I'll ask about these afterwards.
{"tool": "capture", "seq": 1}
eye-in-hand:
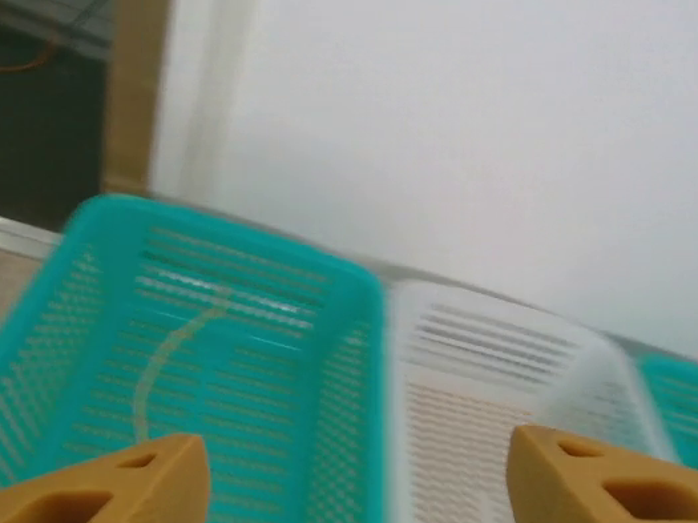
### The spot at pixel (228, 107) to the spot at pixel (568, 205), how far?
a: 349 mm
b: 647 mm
a

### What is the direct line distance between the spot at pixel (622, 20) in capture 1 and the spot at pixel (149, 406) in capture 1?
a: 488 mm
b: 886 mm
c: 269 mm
a

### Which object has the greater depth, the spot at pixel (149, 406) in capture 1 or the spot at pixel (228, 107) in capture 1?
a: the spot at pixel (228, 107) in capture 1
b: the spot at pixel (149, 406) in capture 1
a

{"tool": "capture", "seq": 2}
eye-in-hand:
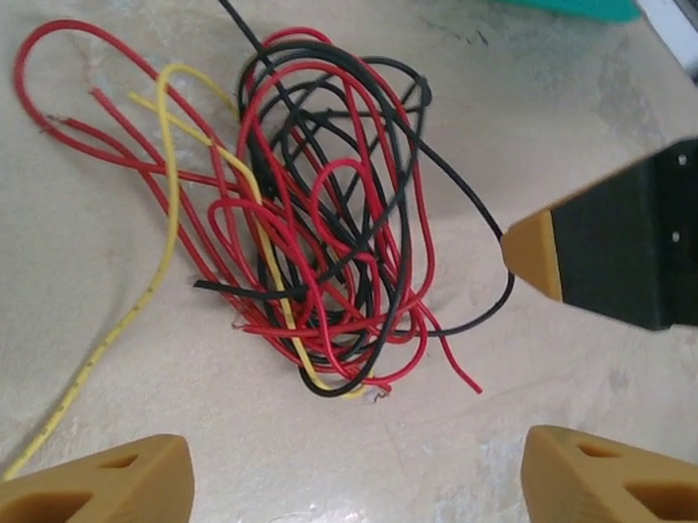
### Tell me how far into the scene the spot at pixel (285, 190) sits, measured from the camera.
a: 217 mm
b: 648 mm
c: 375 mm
a

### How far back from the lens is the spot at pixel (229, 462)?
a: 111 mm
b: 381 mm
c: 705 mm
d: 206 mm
d

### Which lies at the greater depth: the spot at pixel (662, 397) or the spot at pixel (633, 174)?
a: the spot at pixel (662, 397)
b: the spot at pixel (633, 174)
a

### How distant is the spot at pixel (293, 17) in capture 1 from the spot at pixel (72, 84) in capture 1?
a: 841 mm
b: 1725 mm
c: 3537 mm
b

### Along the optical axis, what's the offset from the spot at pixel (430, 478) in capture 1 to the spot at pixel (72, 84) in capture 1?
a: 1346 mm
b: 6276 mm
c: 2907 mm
a

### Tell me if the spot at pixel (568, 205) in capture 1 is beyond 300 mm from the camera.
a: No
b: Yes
b

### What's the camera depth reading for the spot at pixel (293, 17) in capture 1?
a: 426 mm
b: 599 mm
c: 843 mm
a

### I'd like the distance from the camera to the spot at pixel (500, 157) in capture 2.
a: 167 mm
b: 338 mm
b

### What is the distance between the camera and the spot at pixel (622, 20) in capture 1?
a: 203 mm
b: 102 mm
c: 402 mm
c

